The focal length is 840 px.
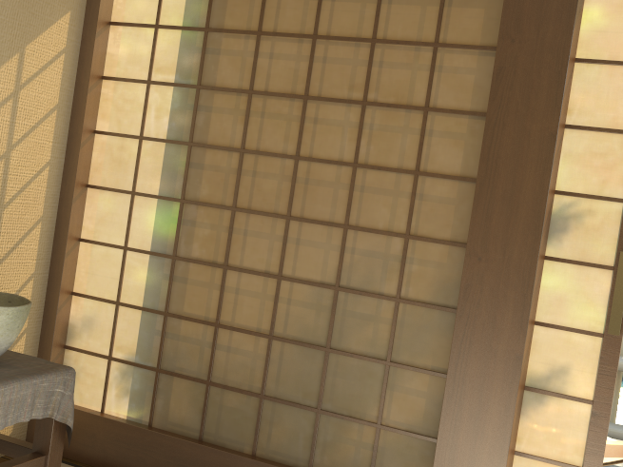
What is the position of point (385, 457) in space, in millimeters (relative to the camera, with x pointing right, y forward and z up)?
(289, 3309, -871)

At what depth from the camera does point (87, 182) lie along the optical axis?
3.85 meters

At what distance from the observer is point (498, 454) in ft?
10.0

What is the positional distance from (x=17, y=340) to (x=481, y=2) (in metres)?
2.41

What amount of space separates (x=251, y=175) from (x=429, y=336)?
0.99 metres

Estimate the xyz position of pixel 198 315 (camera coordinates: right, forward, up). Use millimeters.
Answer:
(-487, 3629, -351)

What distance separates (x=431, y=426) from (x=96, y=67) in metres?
2.13

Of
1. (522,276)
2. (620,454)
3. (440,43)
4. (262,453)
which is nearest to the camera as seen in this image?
(522,276)

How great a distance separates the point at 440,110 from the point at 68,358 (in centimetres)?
203

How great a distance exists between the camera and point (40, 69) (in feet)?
11.7

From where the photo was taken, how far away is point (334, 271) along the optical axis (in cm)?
340

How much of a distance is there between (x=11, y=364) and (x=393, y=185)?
1555 millimetres

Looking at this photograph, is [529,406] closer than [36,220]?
Yes

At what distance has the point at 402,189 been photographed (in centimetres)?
330

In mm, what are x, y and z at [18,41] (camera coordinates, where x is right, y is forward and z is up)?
(-1196, 3411, 784)

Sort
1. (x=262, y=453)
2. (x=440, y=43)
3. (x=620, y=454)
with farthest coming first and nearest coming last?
1. (x=620, y=454)
2. (x=262, y=453)
3. (x=440, y=43)

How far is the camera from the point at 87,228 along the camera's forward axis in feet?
12.6

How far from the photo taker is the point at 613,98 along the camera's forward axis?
312 cm

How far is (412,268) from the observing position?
3279 mm

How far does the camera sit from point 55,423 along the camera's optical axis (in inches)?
117

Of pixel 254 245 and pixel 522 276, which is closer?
pixel 522 276

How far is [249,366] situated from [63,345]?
3.11 feet

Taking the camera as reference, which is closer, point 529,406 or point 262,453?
point 529,406
